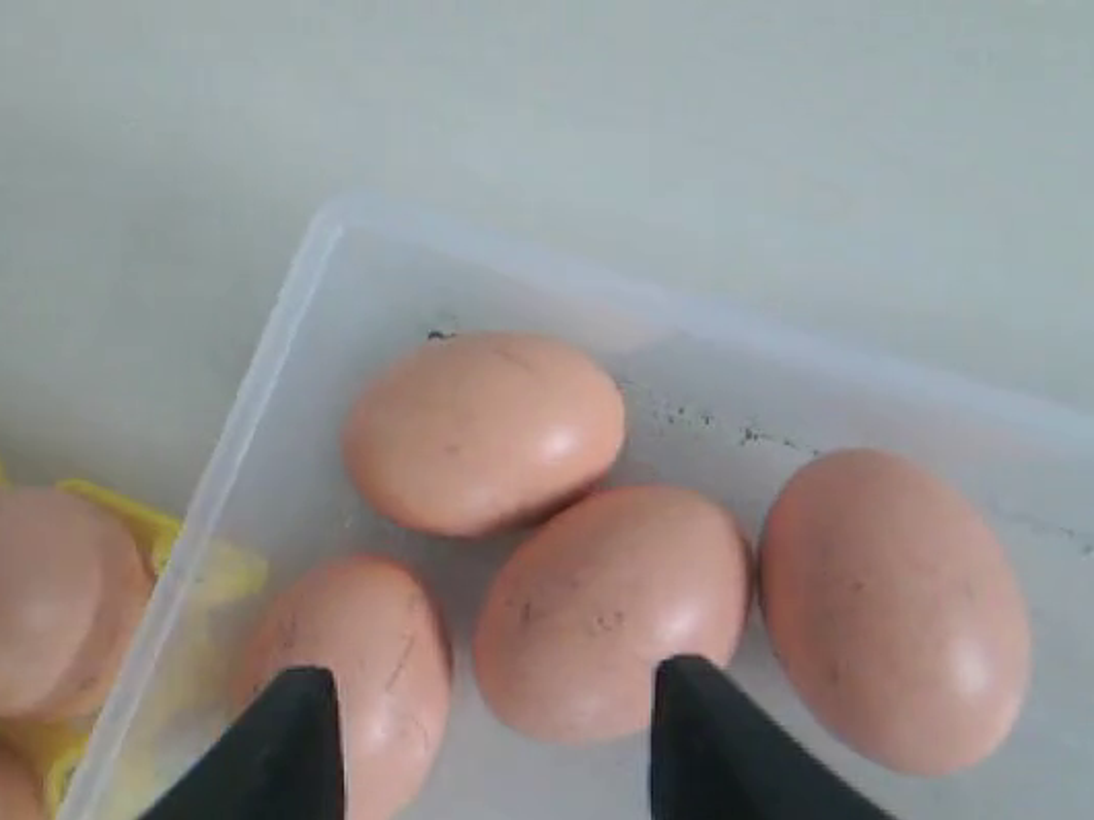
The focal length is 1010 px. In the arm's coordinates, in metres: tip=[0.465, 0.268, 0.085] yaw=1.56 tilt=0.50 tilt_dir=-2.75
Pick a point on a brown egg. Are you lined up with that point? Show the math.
Brown egg: pixel (633, 577)
Going straight down, the gripper lands at: (553, 679)
Gap right in the picture ≈ 0.014 m
Gap up in the picture ≈ 0.018 m
Picture right, in the arm's axes = (cos(yaw), sin(yaw)) = (cos(1.56), sin(1.56)) = (0.011, 1.000)
Picture up, in the arm's axes = (-sin(yaw), cos(yaw)) = (-1.000, 0.011)
Move = gap right · picture right + gap up · picture up = 0.014 · (0.011, 1.000) + 0.018 · (-1.000, 0.011) = (-0.018, 0.014) m
Goal = tip + move = (0.465, 0.268) + (-0.018, 0.014) = (0.447, 0.282) m
Length of the move = √((-0.018)² + 0.014²) = 0.023 m
Lined up (within 0.02 m)? 0.023 ≥ 0.02, so no
